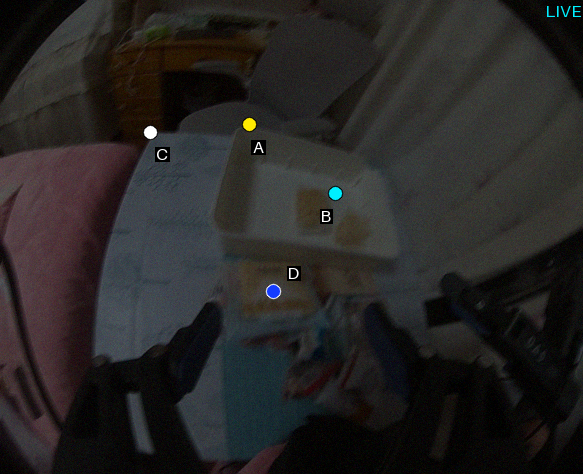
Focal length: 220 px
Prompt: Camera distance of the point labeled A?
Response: Maybe 79.8 cm.

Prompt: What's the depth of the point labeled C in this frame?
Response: Roughly 107.5 cm from the viewpoint.

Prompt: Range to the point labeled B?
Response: Roughly 49.9 cm from the viewpoint.

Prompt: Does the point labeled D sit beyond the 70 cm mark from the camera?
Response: No

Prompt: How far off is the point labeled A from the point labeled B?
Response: Just about 54.4 cm.

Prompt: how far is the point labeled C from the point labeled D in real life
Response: About 138.9 cm apart.

